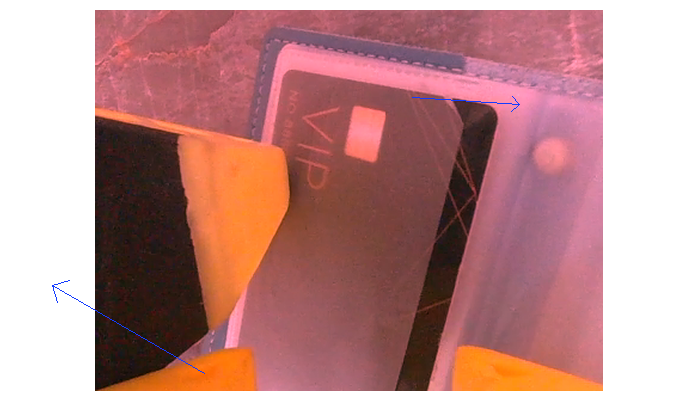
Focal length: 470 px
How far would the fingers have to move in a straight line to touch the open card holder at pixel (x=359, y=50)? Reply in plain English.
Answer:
The separation between the fingertips and the open card holder at pixel (x=359, y=50) measures 2.9 inches.
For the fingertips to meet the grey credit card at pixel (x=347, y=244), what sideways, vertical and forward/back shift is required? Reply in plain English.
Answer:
For the tool tip to get to the grey credit card at pixel (x=347, y=244), move it 0.1 inches to the left, 0.6 inches up and 0.9 inches forward.
